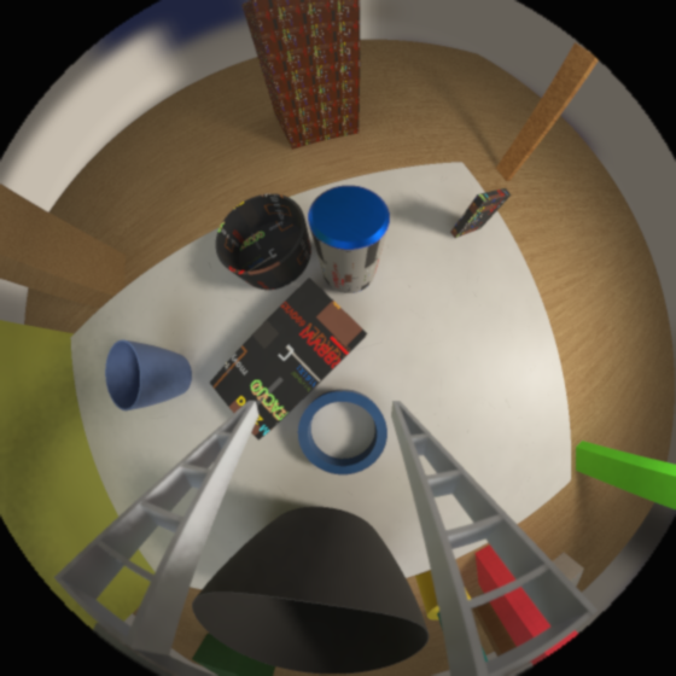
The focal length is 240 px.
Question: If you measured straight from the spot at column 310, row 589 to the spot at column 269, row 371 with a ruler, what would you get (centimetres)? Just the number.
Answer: 20.4

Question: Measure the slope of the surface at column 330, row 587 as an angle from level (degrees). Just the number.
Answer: 88

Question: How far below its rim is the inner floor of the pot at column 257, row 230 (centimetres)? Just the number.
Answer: 5.6

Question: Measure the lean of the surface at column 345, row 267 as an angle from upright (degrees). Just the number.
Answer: 0

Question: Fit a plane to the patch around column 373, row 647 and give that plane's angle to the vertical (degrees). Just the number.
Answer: 5

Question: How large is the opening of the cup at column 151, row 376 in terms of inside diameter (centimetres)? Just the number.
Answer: 7.4

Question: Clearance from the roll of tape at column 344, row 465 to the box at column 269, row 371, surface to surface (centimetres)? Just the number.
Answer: 1.0

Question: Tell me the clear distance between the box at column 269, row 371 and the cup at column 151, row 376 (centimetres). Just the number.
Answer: 5.1

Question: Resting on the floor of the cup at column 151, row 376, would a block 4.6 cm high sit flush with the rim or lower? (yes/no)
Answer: yes

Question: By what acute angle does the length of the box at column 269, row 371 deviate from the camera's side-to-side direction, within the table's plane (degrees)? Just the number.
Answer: 45

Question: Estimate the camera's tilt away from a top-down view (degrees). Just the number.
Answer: 7

